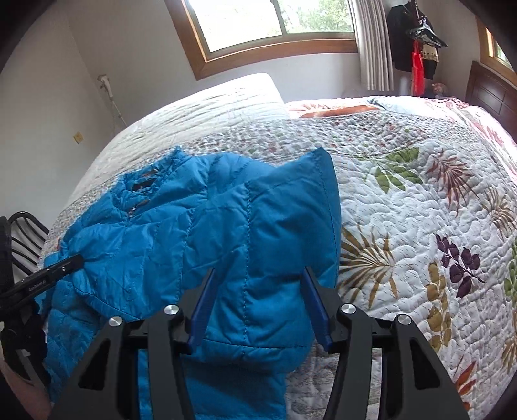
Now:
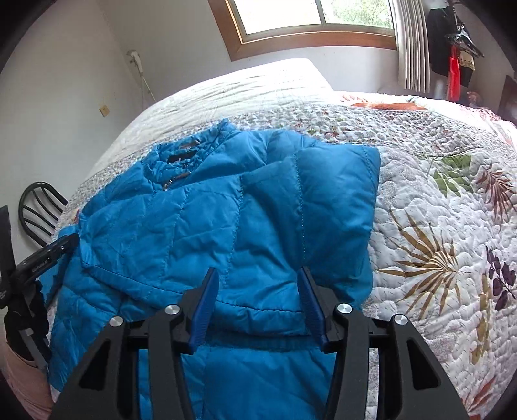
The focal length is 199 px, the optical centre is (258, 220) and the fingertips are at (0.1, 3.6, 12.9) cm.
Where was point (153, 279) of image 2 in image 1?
[126, 303]
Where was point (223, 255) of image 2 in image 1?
[176, 279]
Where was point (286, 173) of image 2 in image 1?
[222, 194]
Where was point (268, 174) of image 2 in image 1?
[209, 197]
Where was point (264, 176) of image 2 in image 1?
[206, 199]
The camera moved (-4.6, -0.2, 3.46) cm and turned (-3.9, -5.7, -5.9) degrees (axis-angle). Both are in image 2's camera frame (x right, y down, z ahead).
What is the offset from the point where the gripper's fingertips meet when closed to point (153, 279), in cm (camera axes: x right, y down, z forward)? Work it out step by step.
Same point in image 1: (126, 303)
Lens distortion: too large to triangulate
Depth by eye: about 15.6 cm
Right of the camera: about -9.5 cm
Down from the camera: about 5.4 cm
Offset = (right, down, depth) - fingertips = (-9.5, 5.4, 15.6) - (0.1, 3.6, 12.9) = (-9.6, 1.8, 2.7) cm
Would the fingertips close on that exact spot? no
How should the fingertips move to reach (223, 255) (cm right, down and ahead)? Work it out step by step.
Same point in image 1: (176, 279)
Lens distortion: too large to triangulate
Depth by eye: about 15.6 cm
Right of the camera = (x - centre x) * depth / focal length = (223 - 258) * 15.6 / 199 = -2.7 cm
Down from the camera = (y - centre y) * depth / focal length = (255 - 220) * 15.6 / 199 = 2.7 cm
Offset = (right, down, depth) - fingertips = (-2.7, 2.7, 15.6) - (0.1, 3.6, 12.9) = (-2.8, -0.9, 2.7) cm
Would the fingertips close on that exact spot? no
